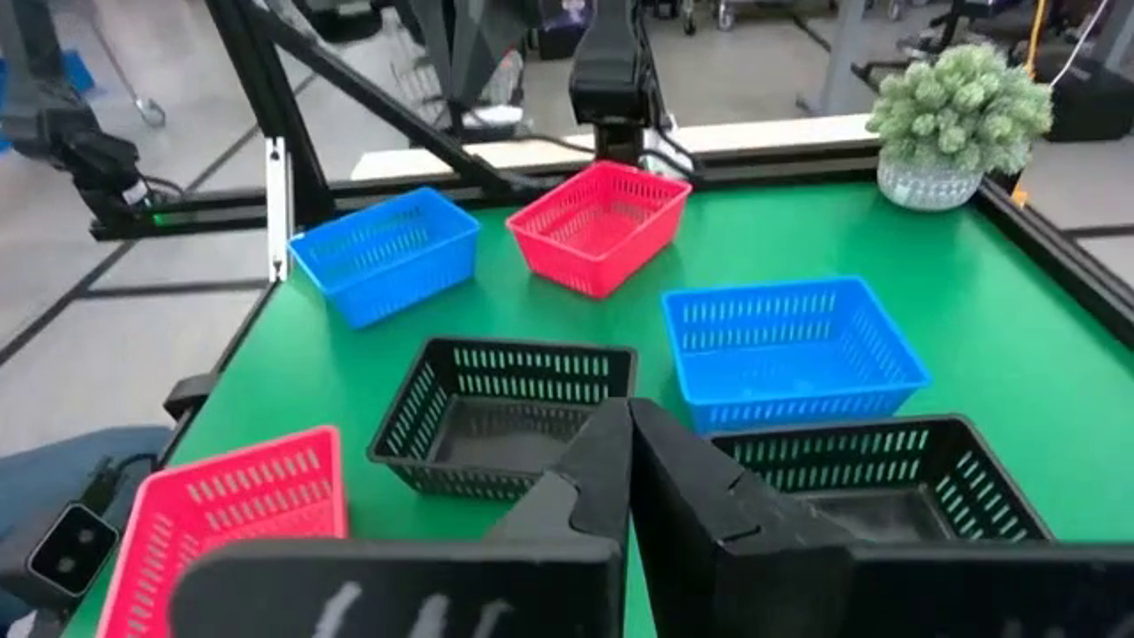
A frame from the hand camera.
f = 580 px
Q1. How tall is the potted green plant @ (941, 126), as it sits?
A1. approximately 13.9 cm

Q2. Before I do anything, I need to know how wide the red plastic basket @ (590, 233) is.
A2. approximately 16.2 cm

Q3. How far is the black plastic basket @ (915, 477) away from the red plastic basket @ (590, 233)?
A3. approximately 36.3 cm

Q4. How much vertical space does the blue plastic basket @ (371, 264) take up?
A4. approximately 5.5 cm

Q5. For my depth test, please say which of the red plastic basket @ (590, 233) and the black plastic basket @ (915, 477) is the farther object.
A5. the red plastic basket

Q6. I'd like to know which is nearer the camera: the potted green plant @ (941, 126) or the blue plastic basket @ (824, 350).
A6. the blue plastic basket

